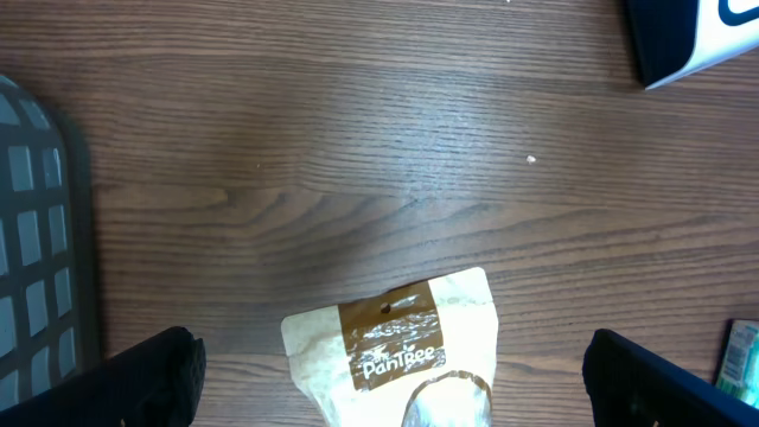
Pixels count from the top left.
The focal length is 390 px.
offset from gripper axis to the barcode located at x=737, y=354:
right by 281 mm, down by 159 mm
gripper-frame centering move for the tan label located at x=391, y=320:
right by 9 mm, down by 116 mm
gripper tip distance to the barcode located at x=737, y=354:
357 mm
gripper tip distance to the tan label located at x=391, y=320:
184 mm
